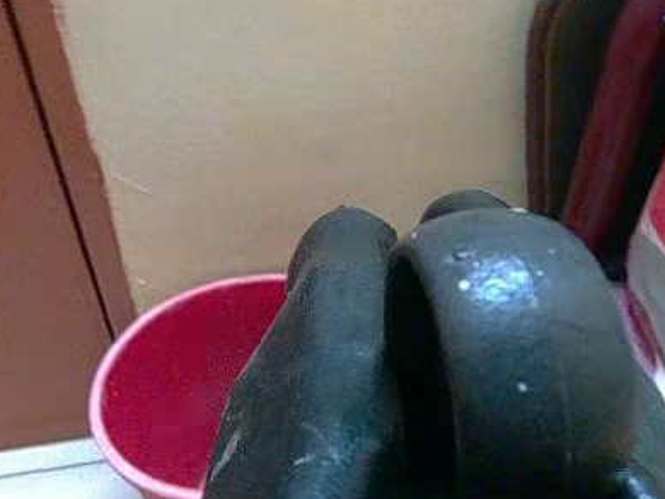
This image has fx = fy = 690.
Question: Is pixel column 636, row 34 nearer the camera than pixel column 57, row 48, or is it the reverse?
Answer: pixel column 636, row 34

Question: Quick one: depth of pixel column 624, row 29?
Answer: The camera is 49.4cm from pixel column 624, row 29.

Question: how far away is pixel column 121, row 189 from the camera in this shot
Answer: Roughly 66.6cm from the viewpoint.

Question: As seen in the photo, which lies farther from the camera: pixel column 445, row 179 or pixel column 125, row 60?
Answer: Farther: pixel column 445, row 179

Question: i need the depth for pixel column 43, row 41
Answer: Pixel column 43, row 41 sits about 56.4cm away.

